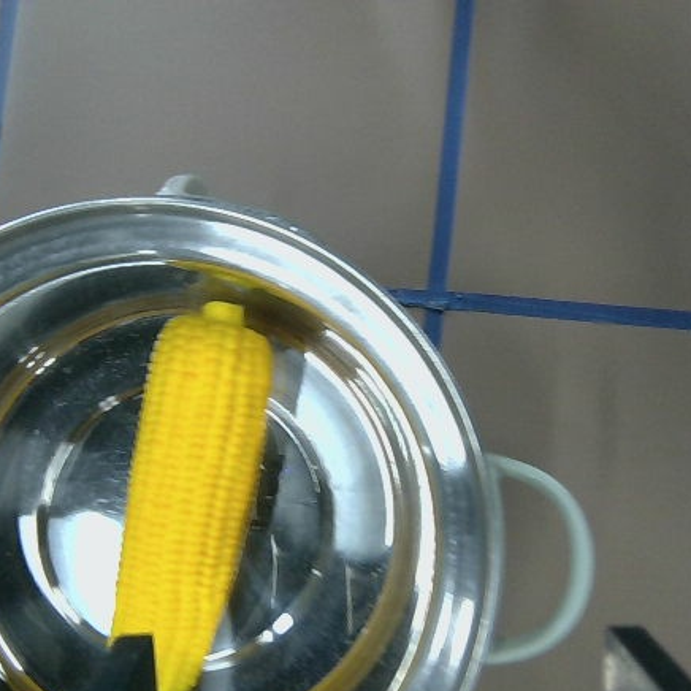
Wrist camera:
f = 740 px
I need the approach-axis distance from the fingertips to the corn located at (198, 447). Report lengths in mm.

Close to 117 mm.

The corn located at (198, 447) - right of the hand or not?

no

